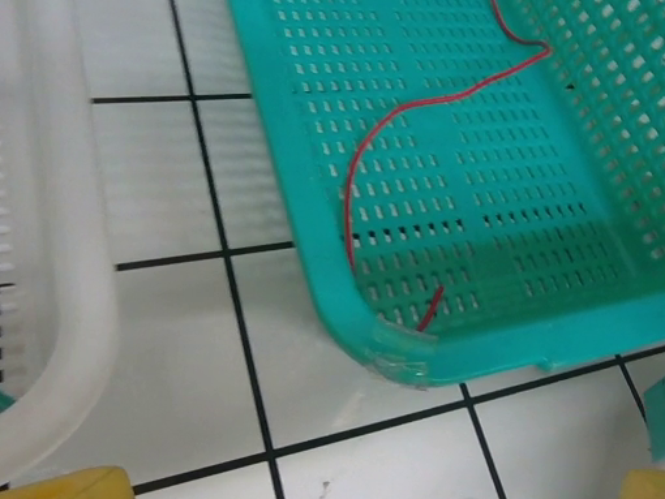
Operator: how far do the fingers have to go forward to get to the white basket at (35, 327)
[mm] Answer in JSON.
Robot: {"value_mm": 120}
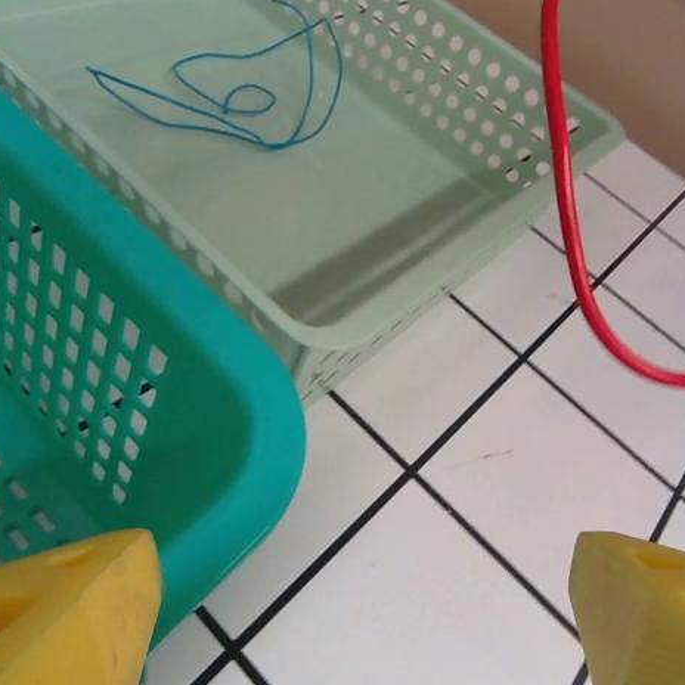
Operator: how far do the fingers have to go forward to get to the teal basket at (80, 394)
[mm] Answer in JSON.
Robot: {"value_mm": 88}
